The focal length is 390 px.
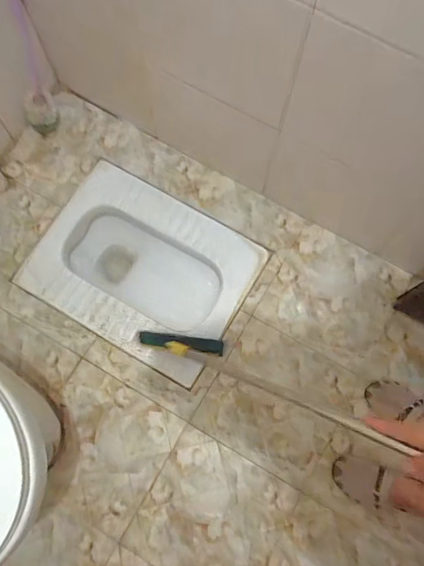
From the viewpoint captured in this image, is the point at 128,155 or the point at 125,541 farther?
the point at 128,155

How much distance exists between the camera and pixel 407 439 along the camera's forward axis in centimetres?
40.8

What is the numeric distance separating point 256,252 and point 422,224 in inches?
14.90

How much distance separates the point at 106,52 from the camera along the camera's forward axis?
0.956 meters

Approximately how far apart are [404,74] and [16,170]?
3.076 feet

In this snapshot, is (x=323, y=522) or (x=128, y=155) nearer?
(x=323, y=522)

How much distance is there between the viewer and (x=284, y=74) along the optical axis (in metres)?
0.754

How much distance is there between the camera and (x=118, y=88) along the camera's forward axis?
1.037 meters

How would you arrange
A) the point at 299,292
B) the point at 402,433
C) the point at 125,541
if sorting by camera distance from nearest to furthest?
the point at 402,433, the point at 125,541, the point at 299,292

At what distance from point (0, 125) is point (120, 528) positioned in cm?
104.4

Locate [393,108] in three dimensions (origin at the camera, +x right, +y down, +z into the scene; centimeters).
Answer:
(31.9, -30.0, 73.8)

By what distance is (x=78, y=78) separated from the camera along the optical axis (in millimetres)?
1093

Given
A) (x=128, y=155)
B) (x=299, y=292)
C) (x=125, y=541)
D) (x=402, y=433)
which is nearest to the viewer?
(x=402, y=433)

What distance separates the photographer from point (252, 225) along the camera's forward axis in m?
1.053

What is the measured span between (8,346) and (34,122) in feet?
2.028

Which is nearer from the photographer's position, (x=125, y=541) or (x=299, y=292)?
(x=125, y=541)

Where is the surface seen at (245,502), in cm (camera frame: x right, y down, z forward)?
(7.7, 50.4, 83.2)

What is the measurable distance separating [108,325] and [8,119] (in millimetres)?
609

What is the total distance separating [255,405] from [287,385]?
93mm

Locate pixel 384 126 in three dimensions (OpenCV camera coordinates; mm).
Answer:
(319, -283, 771)

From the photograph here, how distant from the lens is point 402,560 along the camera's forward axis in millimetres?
775

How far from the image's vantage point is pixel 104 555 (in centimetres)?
78.3

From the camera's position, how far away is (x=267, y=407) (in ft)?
2.910
